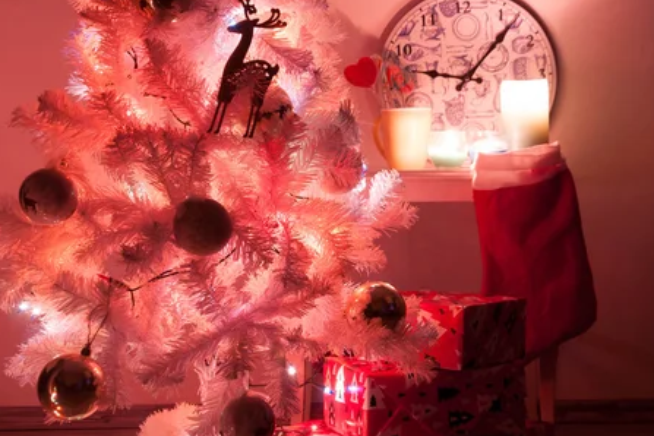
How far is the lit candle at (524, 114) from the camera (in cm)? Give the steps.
Edges: (524, 79), (524, 148)
True size ≈ 17.4 cm
Size in pixels = 148 − 79 = 69 px
Focal length ≈ 990 px
Depth = focal length × true size / size in pixels = 990 × 17.4 / 69 = 249.7 cm
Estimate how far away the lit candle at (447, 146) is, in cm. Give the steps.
Edges: (427, 150), (468, 150)
True size ≈ 10.9 cm
Size in pixels = 468 − 427 = 41 px
Depth = focal length × true size / size in pixels = 990 × 10.9 / 41 = 263.2 cm
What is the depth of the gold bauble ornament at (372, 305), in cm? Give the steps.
Edges: (346, 306), (406, 306)
True size ≈ 11.1 cm
Size in pixels = 406 − 346 = 60 px
Depth = focal length × true size / size in pixels = 990 × 11.1 / 60 = 183.2 cm
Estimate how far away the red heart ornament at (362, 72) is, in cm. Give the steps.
Edges: (343, 72), (378, 72)
True size ≈ 9.4 cm
Size in pixels = 378 − 343 = 35 px
Depth = focal length × true size / size in pixels = 990 × 9.4 / 35 = 265.9 cm
